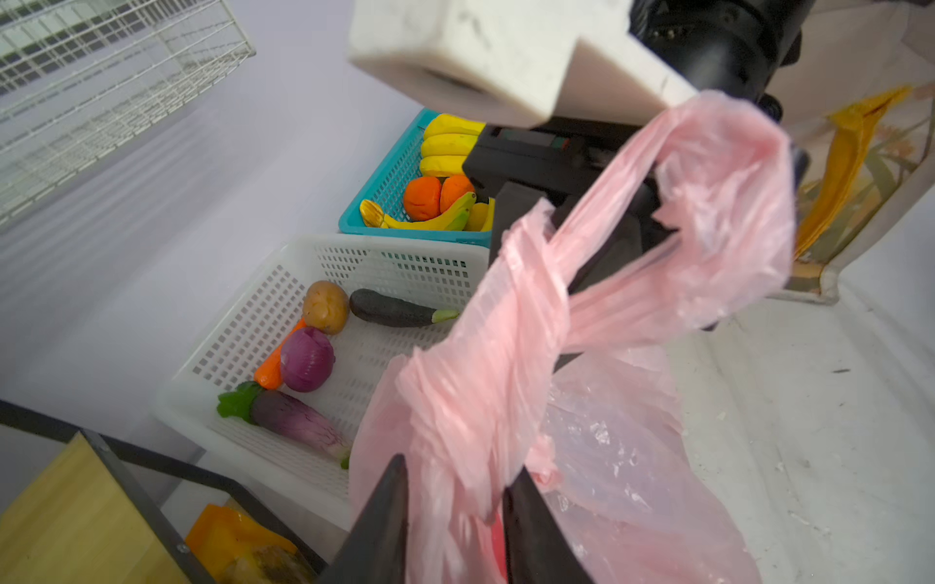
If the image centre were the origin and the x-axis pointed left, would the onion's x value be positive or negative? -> positive
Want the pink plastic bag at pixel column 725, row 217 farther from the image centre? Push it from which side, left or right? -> left
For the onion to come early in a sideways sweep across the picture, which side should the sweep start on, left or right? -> left
